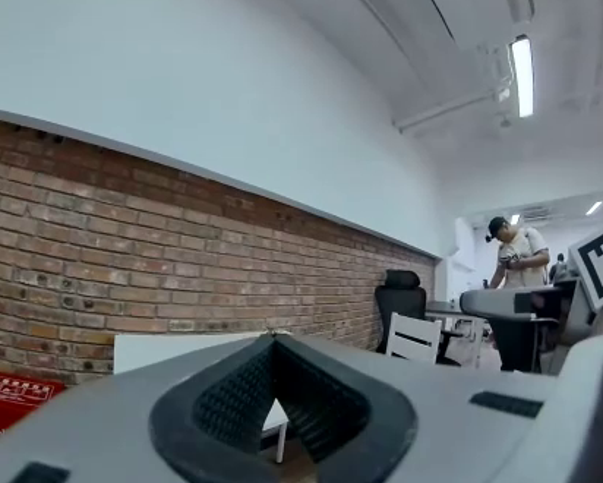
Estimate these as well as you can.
[request] Guess how far the spot at pixel column 376, row 218 is from the lens. [m]
[reply] around 1.69 meters
[request] camera to the spot at pixel column 204, row 72 distance pls
[m]
[reply] around 0.76 meters
[request] Which lies at a shorter distance from the camera: the spot at pixel column 445, row 84 or the spot at pixel column 294, row 79?
[reply] the spot at pixel column 294, row 79
[request] please estimate depth for the spot at pixel column 398, row 161
[m]
[reply] around 2.19 meters
[request] From this vantage point, how far off is the spot at pixel column 73, row 306? [m]
[reply] around 0.52 meters
[request] What is the distance between the spot at pixel column 376, row 218 and the spot at pixel column 398, row 161, measured point to point? [m]
[reply] around 0.95 meters
[request] i need the depth for the spot at pixel column 373, row 344
[m]
[reply] around 1.81 meters
